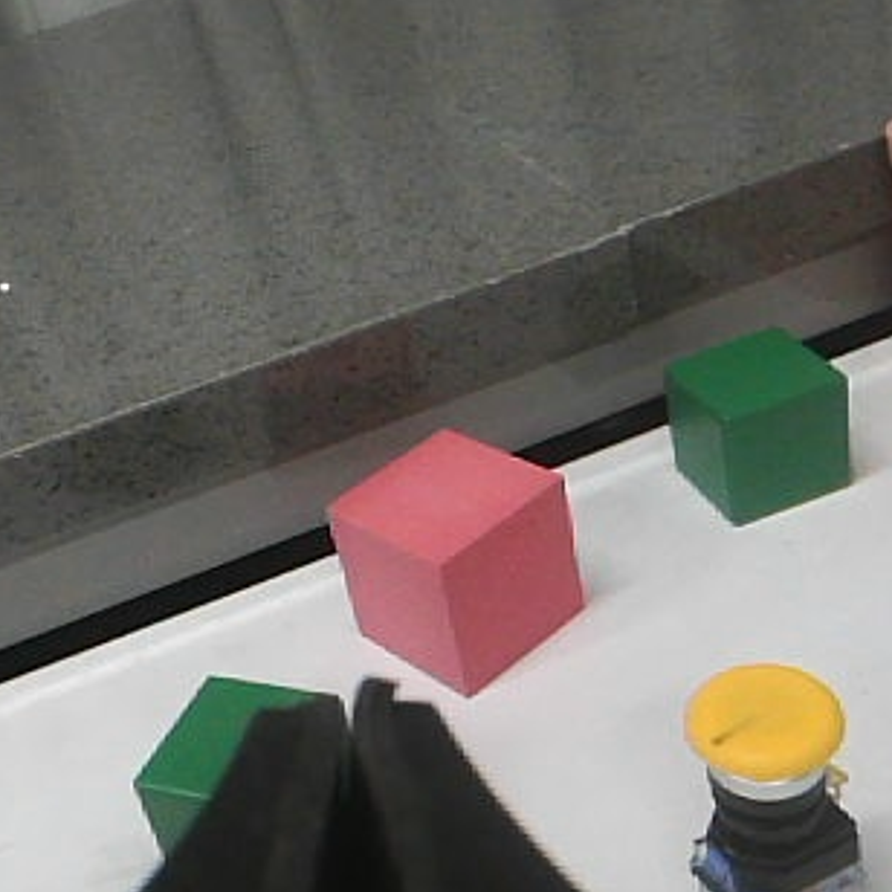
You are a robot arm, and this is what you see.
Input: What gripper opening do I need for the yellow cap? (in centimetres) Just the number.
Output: 3.7
